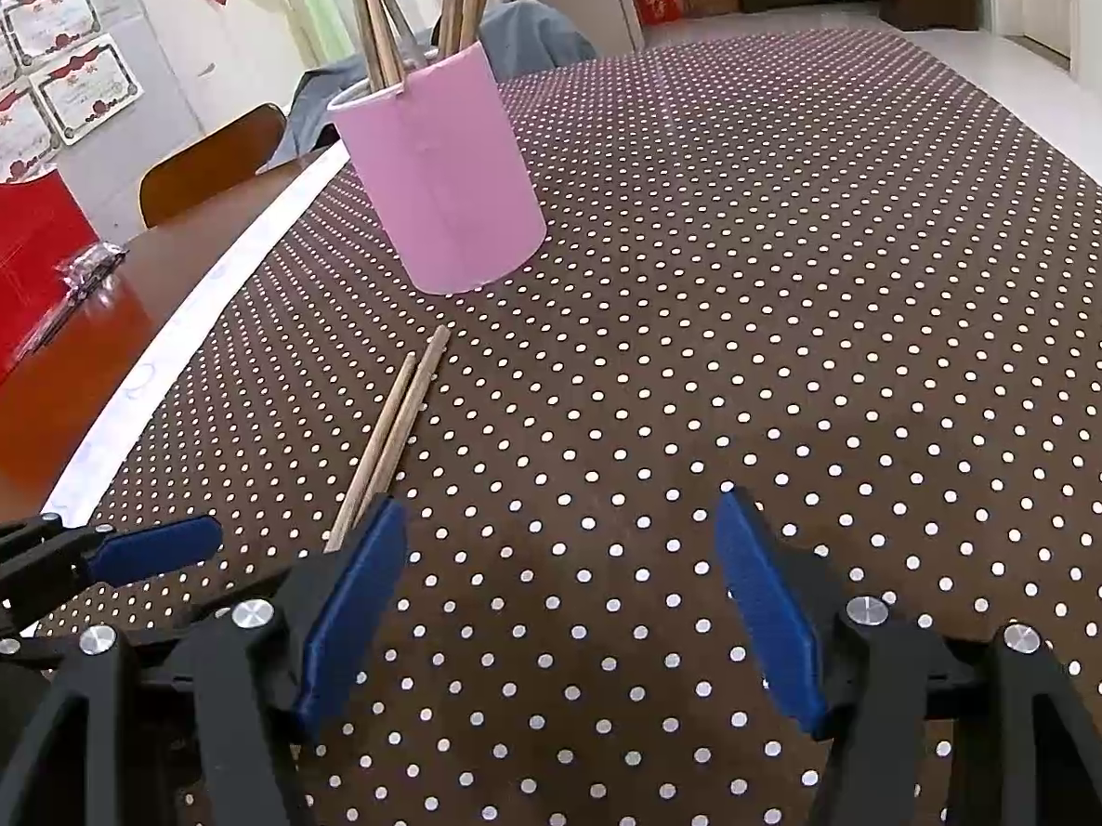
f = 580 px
How wide must the gripper open to fit around the pink cup? [cm] Round it. Tell me briefly. -> Approximately 8 centimetres.
